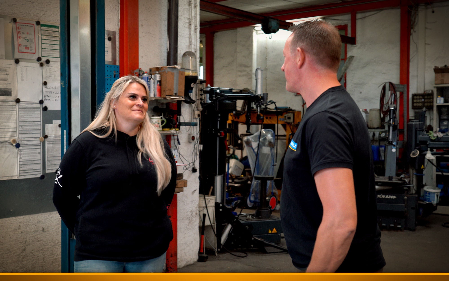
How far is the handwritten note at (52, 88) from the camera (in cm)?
335.2
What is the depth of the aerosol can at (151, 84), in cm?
347.3
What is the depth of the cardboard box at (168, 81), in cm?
348.2
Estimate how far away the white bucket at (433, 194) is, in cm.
655.9
